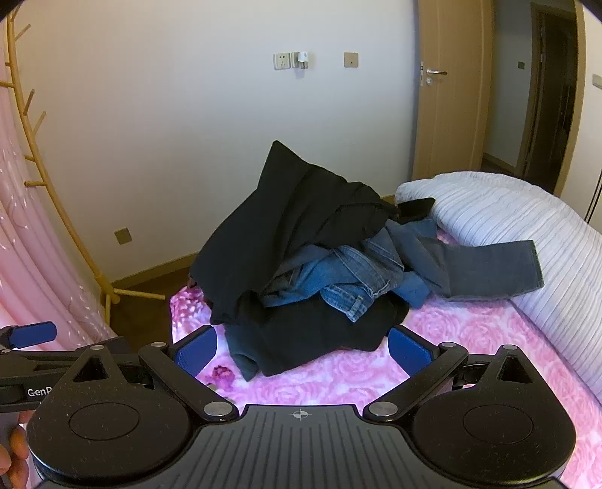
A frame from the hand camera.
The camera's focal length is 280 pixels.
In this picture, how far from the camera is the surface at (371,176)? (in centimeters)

It's roughly 191 cm from the lens.

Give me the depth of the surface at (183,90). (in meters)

Depth: 1.16 m.

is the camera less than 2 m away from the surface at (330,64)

Yep.

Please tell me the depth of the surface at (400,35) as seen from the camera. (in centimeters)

132 cm or so.

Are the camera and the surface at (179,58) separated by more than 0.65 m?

Yep.

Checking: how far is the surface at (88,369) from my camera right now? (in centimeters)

Maybe 6 cm.

